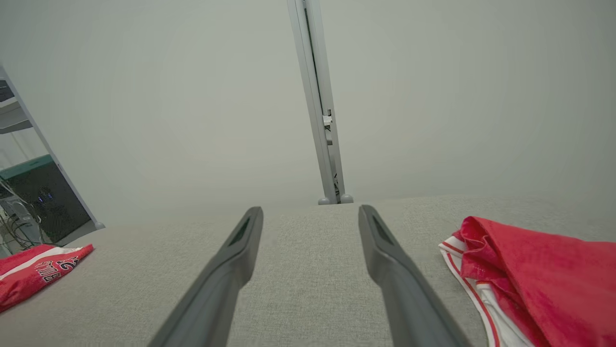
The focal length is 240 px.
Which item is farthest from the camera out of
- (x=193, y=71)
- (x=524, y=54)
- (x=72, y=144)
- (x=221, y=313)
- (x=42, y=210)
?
(x=42, y=210)

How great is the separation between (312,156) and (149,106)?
0.51m

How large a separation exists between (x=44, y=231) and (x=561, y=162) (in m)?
2.12

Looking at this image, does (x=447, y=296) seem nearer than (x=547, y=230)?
Yes

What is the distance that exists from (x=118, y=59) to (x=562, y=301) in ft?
3.14

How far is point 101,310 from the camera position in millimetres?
290

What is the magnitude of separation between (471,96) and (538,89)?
14.1 centimetres

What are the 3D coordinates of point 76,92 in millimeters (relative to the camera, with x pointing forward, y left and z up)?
(701, 713, 246)

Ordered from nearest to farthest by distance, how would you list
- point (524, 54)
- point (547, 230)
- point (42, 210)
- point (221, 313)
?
point (221, 313) → point (547, 230) → point (524, 54) → point (42, 210)

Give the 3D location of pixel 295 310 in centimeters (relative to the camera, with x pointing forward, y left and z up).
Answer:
(23.7, 1.1, -14.0)

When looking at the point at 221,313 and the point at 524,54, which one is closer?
the point at 221,313

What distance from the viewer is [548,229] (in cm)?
27.7

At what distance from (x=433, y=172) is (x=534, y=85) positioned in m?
0.29

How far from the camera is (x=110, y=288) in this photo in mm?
329

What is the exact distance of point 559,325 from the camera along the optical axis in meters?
0.14

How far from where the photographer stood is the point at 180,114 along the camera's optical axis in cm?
69.8

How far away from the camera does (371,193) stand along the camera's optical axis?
2.365 feet

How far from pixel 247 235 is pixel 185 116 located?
72.4 centimetres

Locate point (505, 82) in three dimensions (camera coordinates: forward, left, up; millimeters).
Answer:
(532, -459, 208)

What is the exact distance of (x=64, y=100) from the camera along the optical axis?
71.7cm

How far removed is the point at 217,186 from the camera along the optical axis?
0.78m

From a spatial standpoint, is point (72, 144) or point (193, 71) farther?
point (72, 144)

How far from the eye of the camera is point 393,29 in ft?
1.78
